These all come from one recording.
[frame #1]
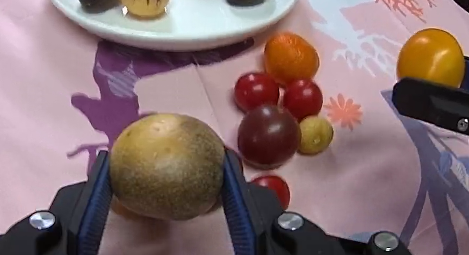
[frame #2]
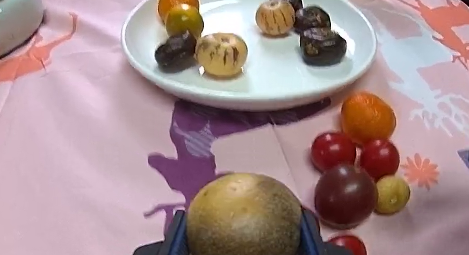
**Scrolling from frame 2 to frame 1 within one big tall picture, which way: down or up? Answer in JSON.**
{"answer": "down"}

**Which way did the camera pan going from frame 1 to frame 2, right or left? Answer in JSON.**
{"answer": "left"}

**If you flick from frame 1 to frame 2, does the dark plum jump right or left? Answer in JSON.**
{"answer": "right"}

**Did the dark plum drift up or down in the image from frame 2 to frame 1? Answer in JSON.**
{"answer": "up"}

